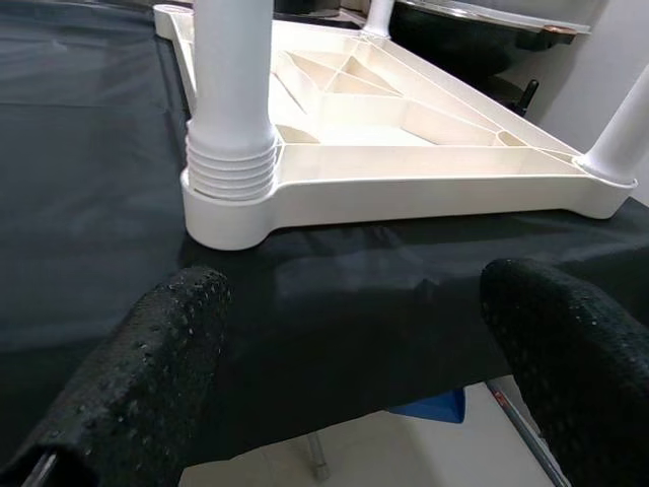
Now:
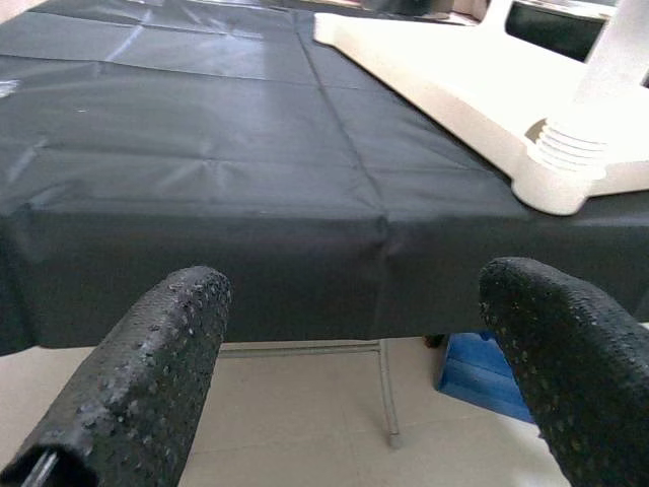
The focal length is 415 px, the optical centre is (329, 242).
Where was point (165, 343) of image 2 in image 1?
on the gripper
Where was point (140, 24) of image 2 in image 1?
out of view
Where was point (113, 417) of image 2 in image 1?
on the gripper
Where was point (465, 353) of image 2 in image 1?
hidden
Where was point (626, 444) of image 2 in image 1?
on the gripper
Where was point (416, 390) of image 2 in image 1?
hidden
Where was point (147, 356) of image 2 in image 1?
on the gripper
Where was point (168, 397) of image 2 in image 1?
on the gripper
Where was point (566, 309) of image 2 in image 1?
on the gripper
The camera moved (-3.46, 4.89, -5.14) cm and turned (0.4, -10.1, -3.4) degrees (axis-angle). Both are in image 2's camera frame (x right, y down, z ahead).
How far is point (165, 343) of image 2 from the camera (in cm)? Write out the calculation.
Same point in image 1: it moves with the camera, so can't triangulate
Estimated depth ~ 6.7 cm
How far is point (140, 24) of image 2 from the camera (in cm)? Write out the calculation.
Same point in image 1: out of view, so can't triangulate
Estimated depth ~ 51.1 cm
